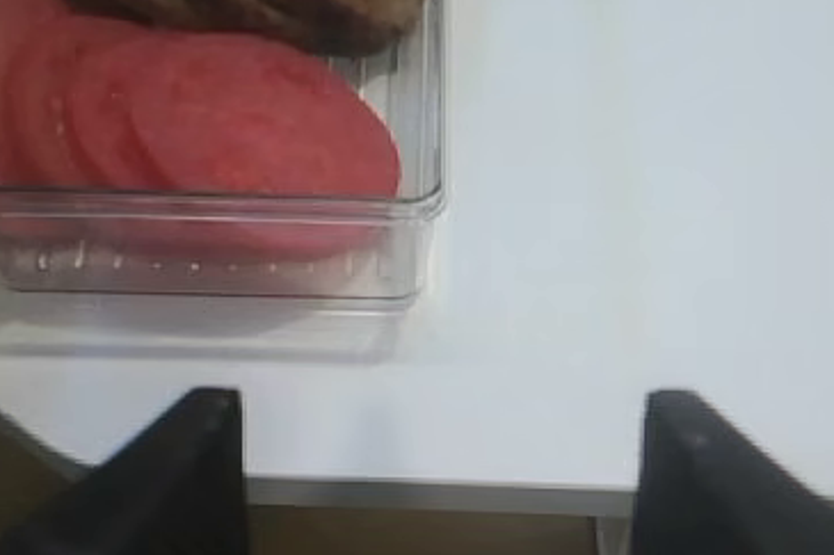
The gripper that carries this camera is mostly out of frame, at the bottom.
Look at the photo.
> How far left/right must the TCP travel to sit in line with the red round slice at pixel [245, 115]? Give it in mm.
left 56
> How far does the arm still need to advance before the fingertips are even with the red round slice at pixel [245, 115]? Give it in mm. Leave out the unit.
210
